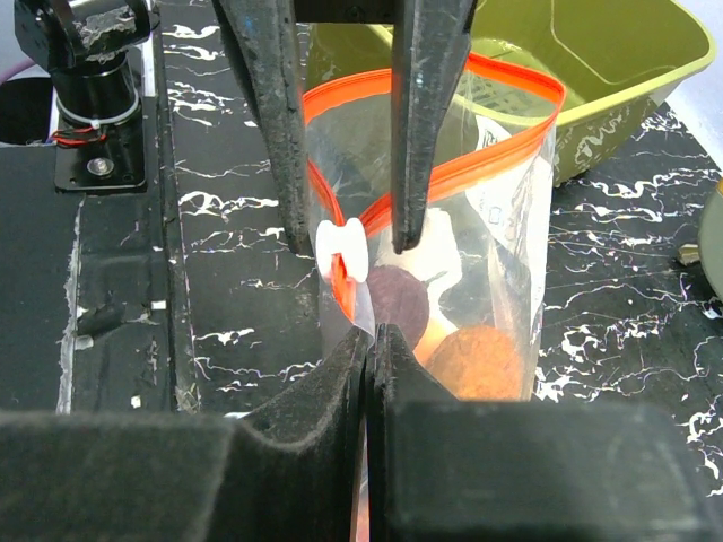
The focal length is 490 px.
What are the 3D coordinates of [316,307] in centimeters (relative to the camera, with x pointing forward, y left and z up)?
(40.4, 3.6, -3.0)

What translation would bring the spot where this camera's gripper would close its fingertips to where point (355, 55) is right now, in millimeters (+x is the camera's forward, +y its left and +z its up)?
(229, 7, 184)

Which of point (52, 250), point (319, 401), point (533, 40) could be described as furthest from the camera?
point (533, 40)

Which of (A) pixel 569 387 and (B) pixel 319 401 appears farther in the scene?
(A) pixel 569 387

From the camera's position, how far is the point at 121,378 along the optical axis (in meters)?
0.35

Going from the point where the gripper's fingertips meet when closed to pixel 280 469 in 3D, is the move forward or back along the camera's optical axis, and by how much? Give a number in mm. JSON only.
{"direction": "back", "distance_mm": 103}

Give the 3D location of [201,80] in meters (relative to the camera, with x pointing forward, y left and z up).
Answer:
(0.528, 0.167, 0.200)

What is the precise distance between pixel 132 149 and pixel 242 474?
469 millimetres

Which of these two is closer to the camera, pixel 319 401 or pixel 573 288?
pixel 319 401

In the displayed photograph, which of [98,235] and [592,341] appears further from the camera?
[592,341]

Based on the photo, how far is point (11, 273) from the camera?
1.225 feet

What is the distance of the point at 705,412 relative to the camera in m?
0.42

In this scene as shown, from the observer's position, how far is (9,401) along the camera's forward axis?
325 mm

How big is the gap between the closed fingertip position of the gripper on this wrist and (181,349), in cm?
25.8

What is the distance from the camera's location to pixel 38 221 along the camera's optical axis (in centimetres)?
40.1

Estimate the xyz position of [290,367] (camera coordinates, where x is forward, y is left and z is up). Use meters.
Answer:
(0.373, 0.052, -0.073)

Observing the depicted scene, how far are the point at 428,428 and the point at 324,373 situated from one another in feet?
0.23

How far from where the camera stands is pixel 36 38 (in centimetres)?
37.4

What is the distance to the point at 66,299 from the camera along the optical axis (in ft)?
1.21

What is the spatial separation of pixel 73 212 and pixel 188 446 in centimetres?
44.2

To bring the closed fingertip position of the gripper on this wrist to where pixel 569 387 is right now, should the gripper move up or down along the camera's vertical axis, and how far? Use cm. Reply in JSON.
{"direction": "down", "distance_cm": 8.2}

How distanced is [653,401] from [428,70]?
0.42 metres

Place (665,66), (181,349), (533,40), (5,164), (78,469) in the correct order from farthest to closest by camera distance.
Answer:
(533,40) → (665,66) → (5,164) → (181,349) → (78,469)

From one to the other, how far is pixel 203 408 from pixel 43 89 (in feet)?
1.16

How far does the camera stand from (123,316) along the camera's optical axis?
372 millimetres

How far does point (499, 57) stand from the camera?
63.3 centimetres

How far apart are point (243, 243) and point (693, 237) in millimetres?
508
